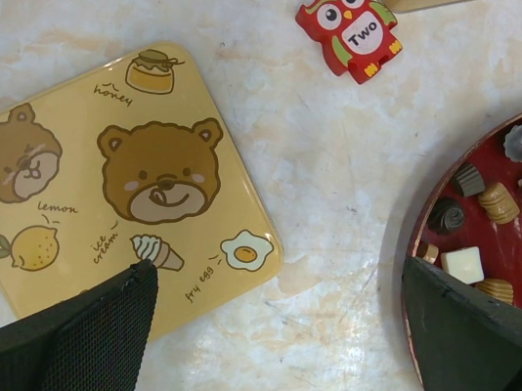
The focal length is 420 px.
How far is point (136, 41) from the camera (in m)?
0.291
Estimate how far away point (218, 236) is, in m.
0.298
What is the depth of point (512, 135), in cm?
32.1
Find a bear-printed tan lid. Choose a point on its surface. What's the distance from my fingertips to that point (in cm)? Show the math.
Where the fingertips would meet: pixel (279, 269), depth ≈ 14.9 cm
Bear-printed tan lid: pixel (95, 182), depth ≈ 28.2 cm
Forward = object depth - fingertip depth = 28.2 - 14.9 = 13.3 cm
Right of the fingertips ≈ -12.4 cm
Down from the fingertips ≈ -4.1 cm
Straight-line distance = sqrt(forward^2 + right^2 + down^2) = sqrt(13.3^2 + (-12.4)^2 + (-4.1)^2) = 18.6 cm
